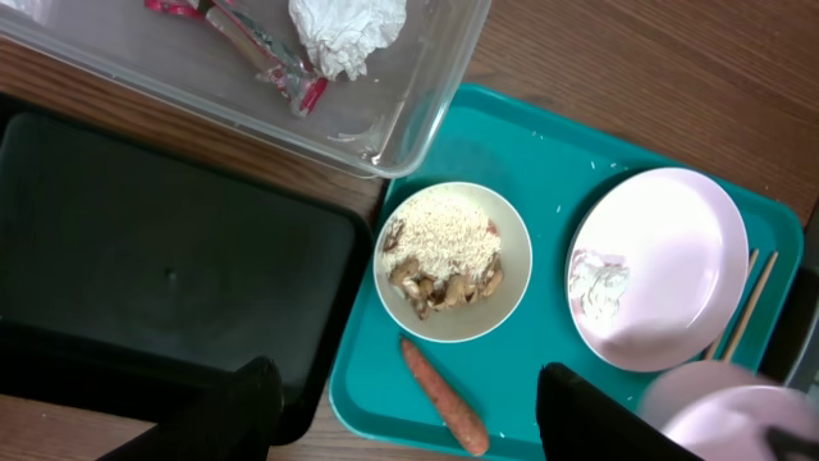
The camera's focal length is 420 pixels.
When listing objects in order starting from the image's left edge, does the white tissue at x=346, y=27 come before or after the gripper?
before
Would the NumPy slice img[:, :img.shape[1] // 2] include the bowl at x=663, y=226?
no
